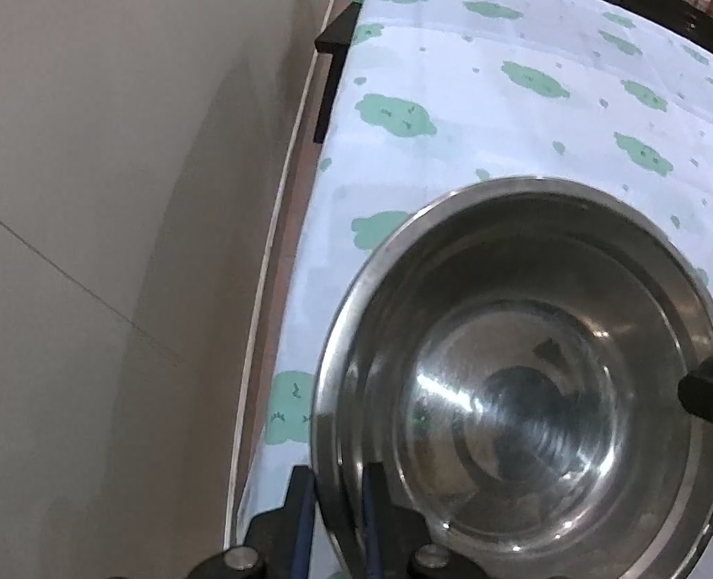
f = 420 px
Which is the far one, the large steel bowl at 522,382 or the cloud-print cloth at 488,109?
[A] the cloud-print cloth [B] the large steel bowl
A
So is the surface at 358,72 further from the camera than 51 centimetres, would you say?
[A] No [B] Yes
A
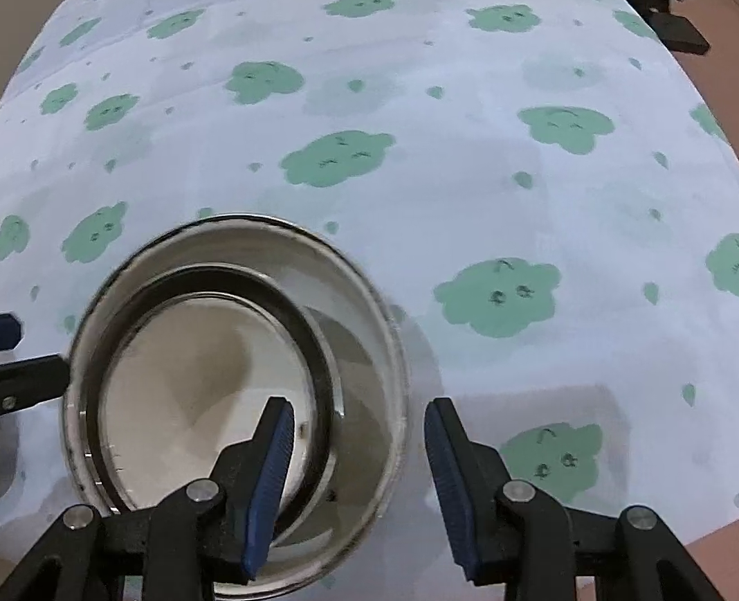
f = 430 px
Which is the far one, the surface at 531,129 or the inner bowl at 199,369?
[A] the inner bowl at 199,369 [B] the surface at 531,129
B
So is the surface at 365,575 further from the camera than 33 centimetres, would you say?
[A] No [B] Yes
A
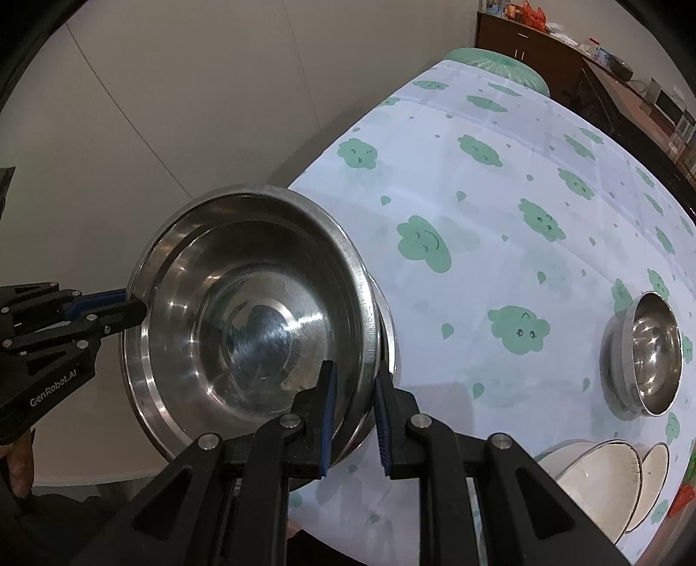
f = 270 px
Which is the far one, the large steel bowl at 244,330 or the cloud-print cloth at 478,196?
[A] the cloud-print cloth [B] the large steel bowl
A
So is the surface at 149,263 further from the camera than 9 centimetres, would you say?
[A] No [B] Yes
B
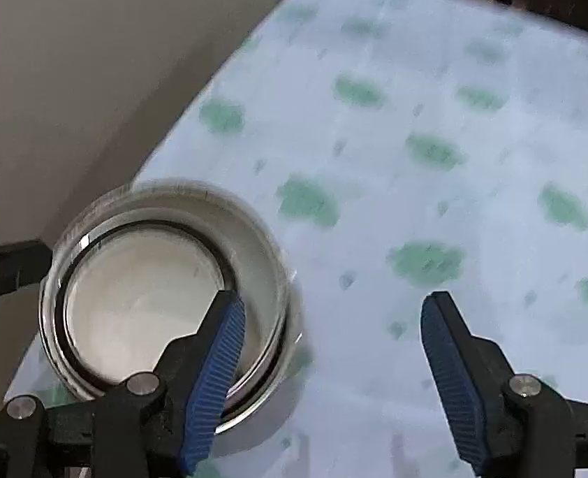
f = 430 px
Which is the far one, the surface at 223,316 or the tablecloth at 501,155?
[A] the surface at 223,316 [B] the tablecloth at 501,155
B
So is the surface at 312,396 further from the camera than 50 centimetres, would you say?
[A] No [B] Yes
A
